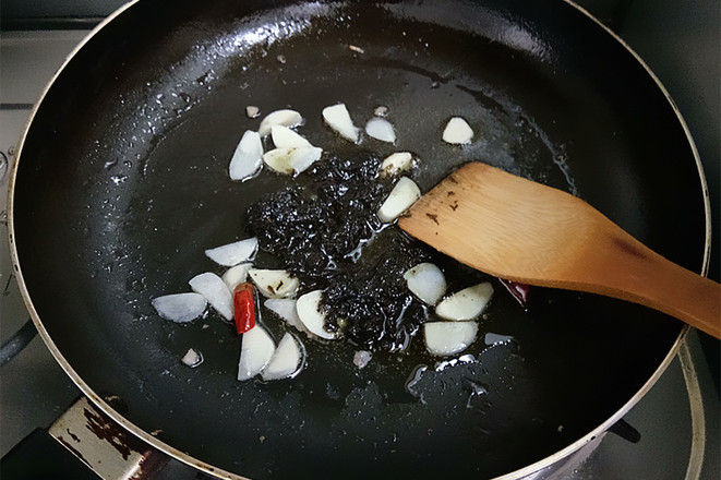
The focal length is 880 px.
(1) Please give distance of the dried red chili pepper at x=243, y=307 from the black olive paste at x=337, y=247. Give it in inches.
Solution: 2.0 inches
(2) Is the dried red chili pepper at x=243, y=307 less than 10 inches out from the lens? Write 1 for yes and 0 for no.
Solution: 0
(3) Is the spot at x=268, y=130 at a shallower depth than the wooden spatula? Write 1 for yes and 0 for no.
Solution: 0
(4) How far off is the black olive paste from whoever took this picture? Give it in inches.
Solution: 15.9 inches
